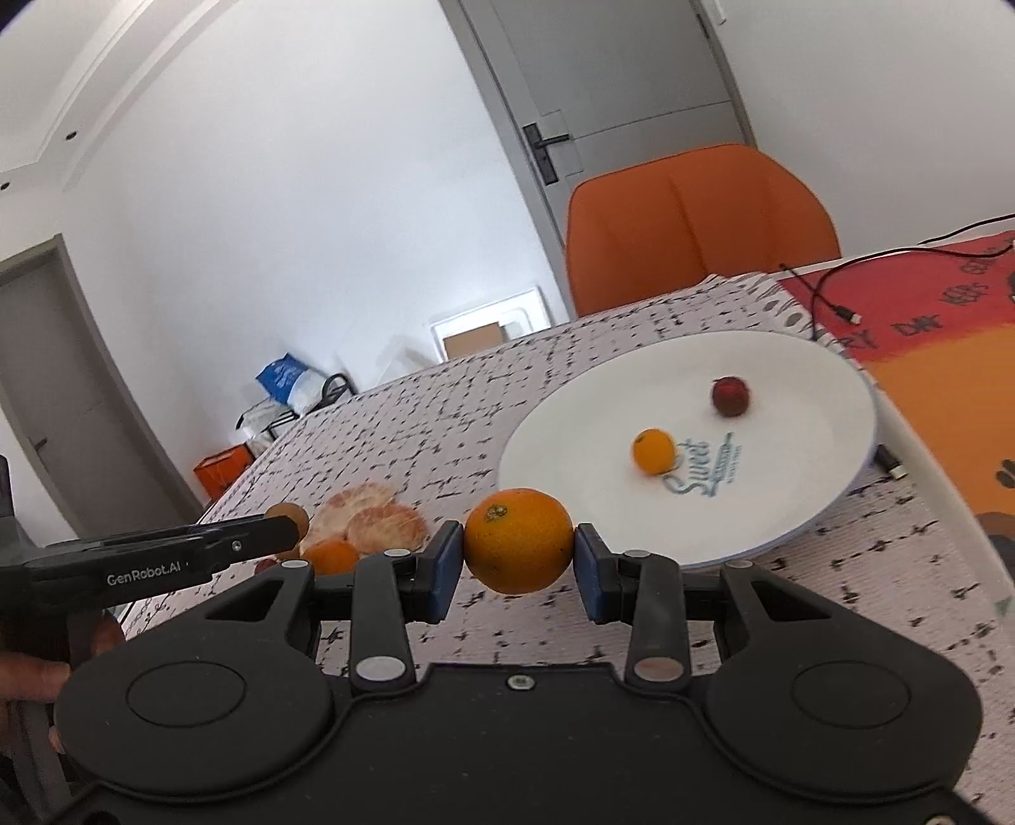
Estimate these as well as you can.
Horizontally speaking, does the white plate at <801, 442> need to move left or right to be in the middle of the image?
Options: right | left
left
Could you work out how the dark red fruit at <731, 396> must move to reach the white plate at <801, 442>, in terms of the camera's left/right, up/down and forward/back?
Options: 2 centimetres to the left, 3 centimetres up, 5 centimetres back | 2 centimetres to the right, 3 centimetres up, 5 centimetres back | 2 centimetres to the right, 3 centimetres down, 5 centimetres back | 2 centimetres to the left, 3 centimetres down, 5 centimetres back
2 centimetres to the right, 3 centimetres down, 5 centimetres back
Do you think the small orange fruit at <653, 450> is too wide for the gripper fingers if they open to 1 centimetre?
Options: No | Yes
Yes
